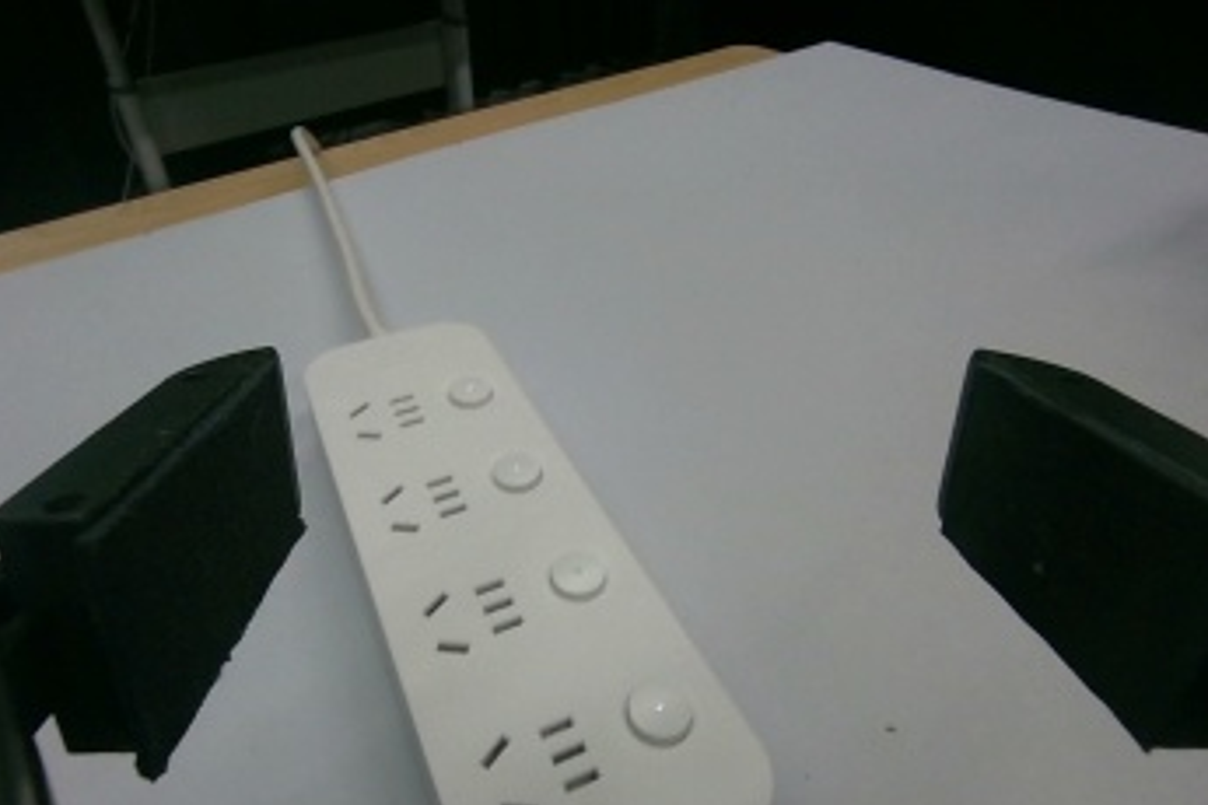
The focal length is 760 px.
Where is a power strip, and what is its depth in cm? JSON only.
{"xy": [589, 743], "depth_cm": 16.5}
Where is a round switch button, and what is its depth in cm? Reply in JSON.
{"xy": [656, 708], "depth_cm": 16.8}
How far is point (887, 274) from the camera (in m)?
0.38
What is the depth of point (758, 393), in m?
0.31
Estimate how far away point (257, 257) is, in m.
0.40
